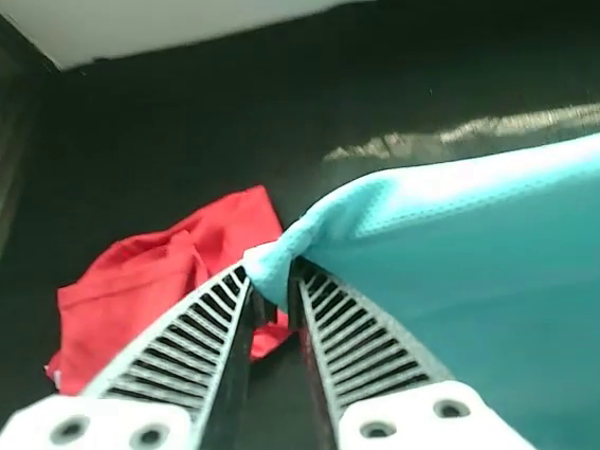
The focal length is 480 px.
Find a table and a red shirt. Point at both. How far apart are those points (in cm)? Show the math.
Table: at (302, 90), depth ≈ 51.9 cm
Red shirt: at (164, 281), depth ≈ 42.3 cm
Difference across the image ≈ 22.2 cm
Depth difference = 51.9 − 42.3 = 9.6 cm
Straight-line distance = √(difference across the image² + depth difference²) = √(22.2² + 9.6²) = 24.2 cm
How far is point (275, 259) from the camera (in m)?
0.124
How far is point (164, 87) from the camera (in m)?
0.592
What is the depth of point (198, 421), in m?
0.076
